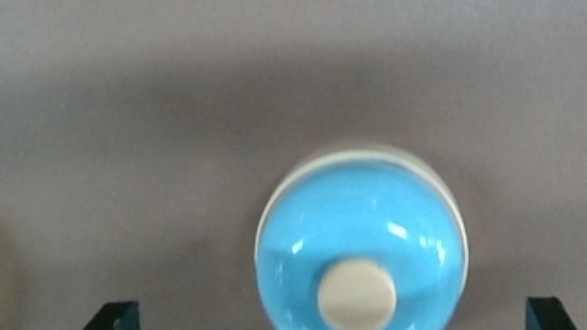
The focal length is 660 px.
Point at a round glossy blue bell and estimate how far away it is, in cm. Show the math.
Pixel: (362, 261)
Opposite edges: (256, 260), (467, 260)
Size in pixels = 467 - 256 = 211 px
Actual size ≈ 5.8 cm
Depth = focal length · actual size / size in pixels = 660 · 5.8 / 211 = 18.1 cm
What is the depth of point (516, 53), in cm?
19.8
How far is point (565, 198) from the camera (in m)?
0.20
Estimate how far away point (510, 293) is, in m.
0.20
